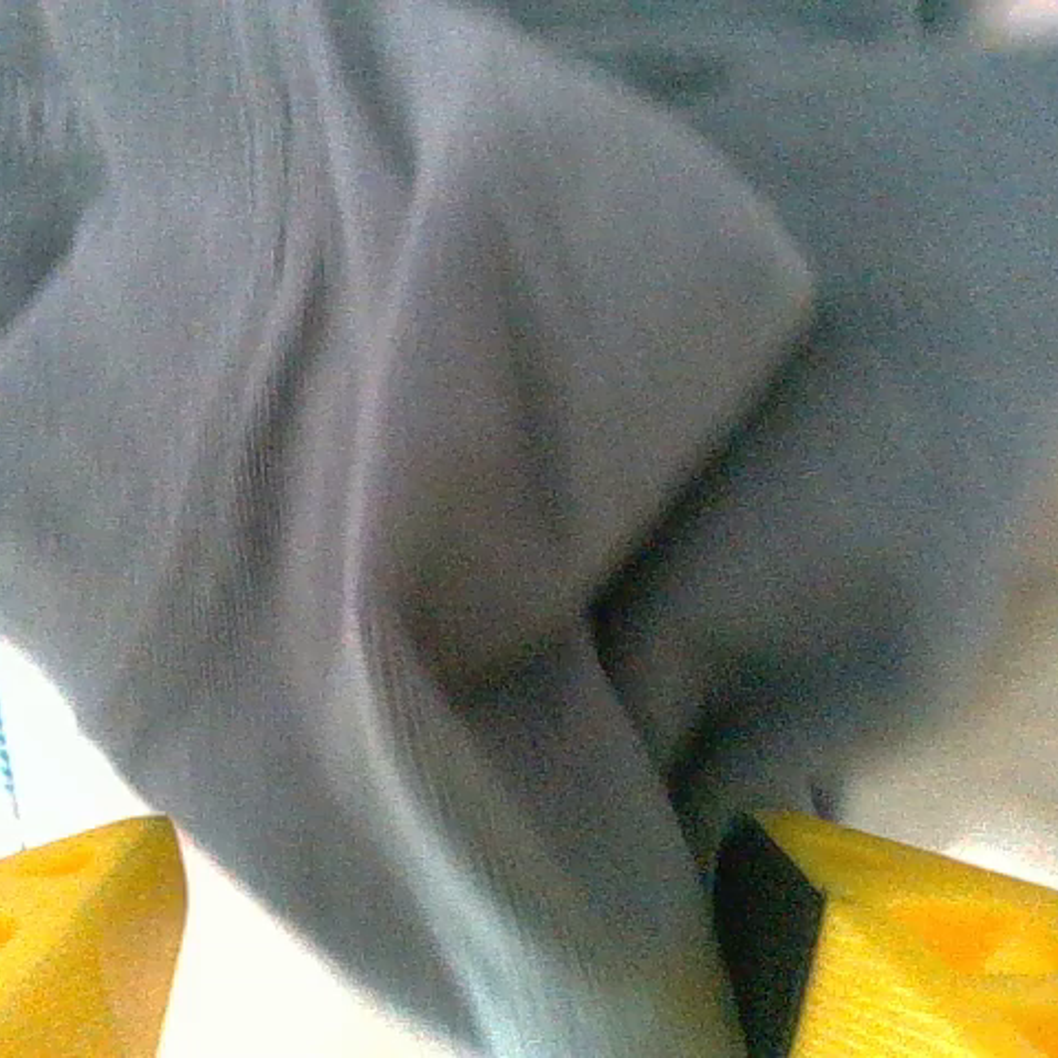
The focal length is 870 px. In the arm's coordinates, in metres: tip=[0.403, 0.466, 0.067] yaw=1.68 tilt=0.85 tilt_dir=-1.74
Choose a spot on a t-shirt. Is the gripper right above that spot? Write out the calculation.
T-shirt: pixel (404, 439)
Where the gripper would land: (681, 725)
Offset right in the image ≈ -0.008 m
Offset up in the image ≈ 0.044 m
Image right, in the arm's axes = (cos(yaw), sin(yaw)) = (cos(1.68), sin(1.68)) = (-0.109, 0.994)
Image up, in the arm's axes = (-sin(yaw), cos(yaw)) = (-0.994, -0.109)
Move = offset right × image right + offset up × image up = -0.008 × (-0.109, 0.994) + 0.044 × (-0.994, -0.109) = (-0.043, -0.013) m
Goal = tip + move = (0.403, 0.466) + (-0.043, -0.013) = (0.360, 0.453) m
Distance to move = √((-0.043)² + (-0.013)²) = 0.045 m
Lined up (within 0.02 m)? 0.045 ≥ 0.02, so no
